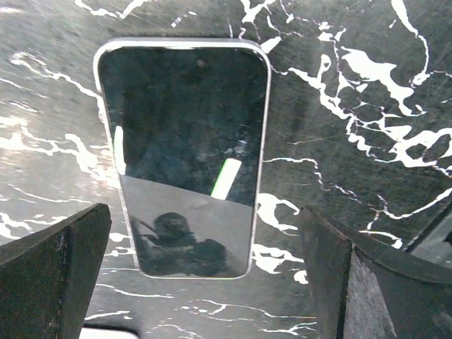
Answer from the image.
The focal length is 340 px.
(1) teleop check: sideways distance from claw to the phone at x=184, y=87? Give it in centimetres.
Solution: 0.6 cm to the left
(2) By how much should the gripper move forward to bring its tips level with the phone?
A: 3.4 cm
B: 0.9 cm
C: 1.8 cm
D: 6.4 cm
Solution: A
